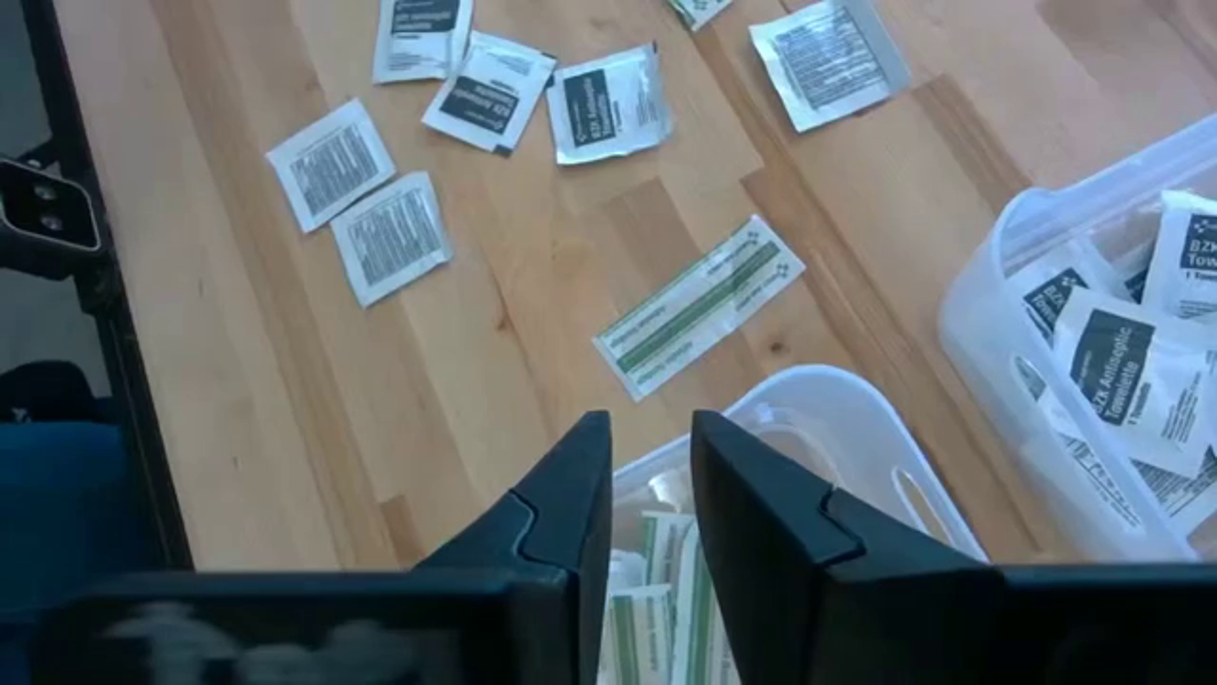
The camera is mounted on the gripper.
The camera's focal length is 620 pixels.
Do you know how wide the green-and-white strip at (704,305) is?
3.1 centimetres
Let me know the length of the green-and-white strip at (704,305).
9.0 centimetres
What distance is the green-and-white strip at (704,305) from the camera at?
26.5 centimetres
